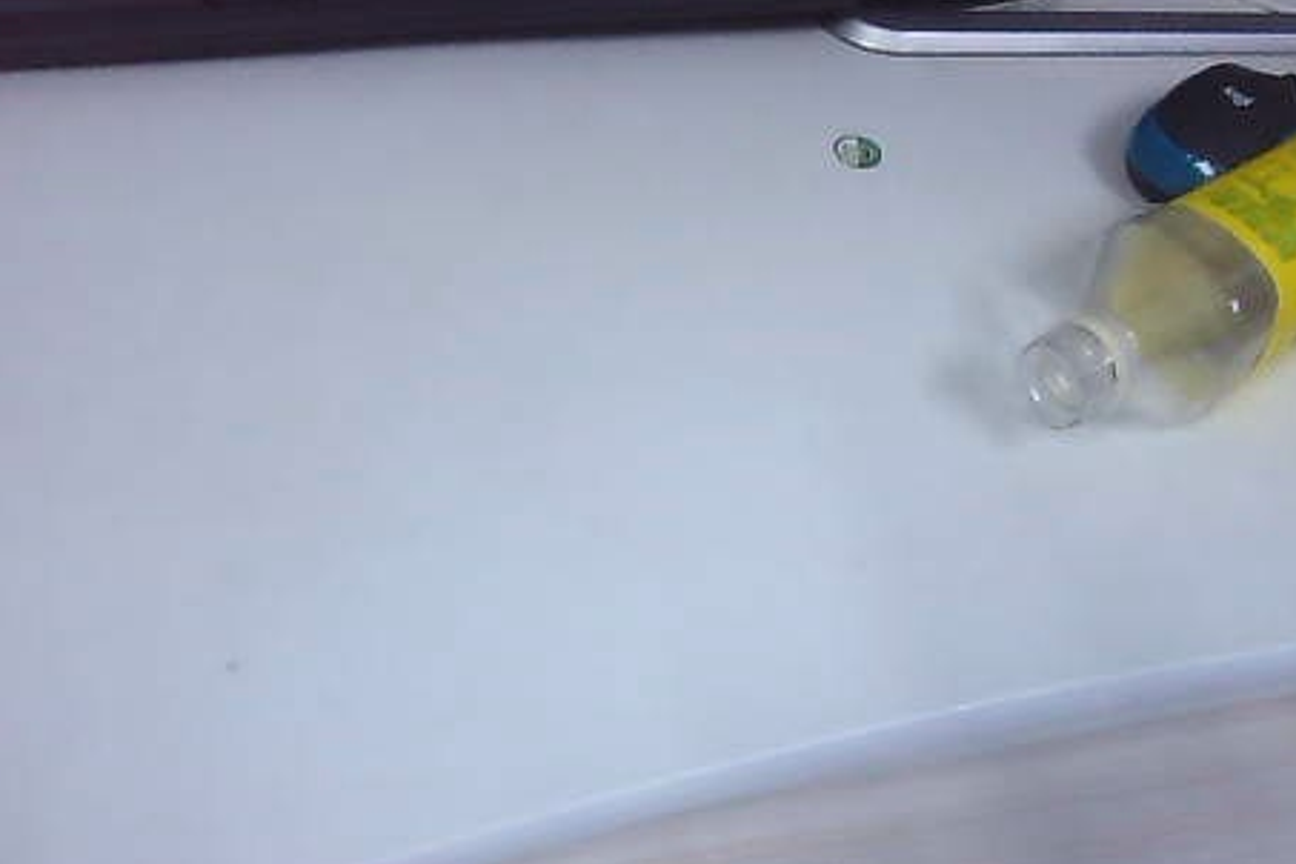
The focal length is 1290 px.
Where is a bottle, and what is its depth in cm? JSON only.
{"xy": [1223, 276], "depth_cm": 39.2}
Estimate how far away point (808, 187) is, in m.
0.47
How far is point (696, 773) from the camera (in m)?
0.33
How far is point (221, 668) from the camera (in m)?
0.32
